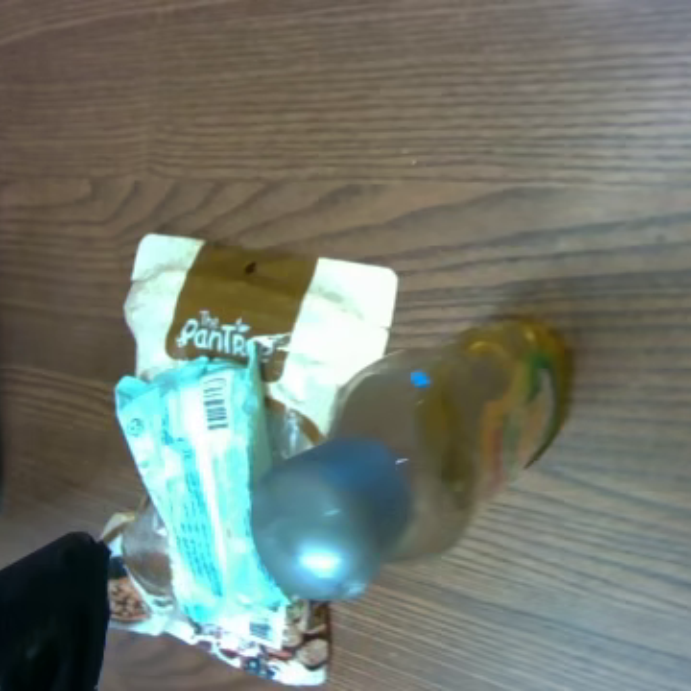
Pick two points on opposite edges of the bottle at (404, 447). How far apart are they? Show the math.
Physical size: about 4.7 cm
Edges: (344, 389), (472, 514)
Size in the image = sqrt((472 - 344)^2 + (514 - 389)^2) = 179 px
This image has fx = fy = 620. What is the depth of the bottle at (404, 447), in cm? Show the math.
Depth = focal length * physical size / size in the image = 620 * 4.7 / 179 = 16.3 cm
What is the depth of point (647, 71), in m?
0.240
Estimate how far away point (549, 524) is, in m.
0.278
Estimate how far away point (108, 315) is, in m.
0.376
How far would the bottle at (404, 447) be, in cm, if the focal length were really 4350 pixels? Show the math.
Depth = focal length * physical size / size in the image = 4350 * 4.7 / 179 = 114.2 cm
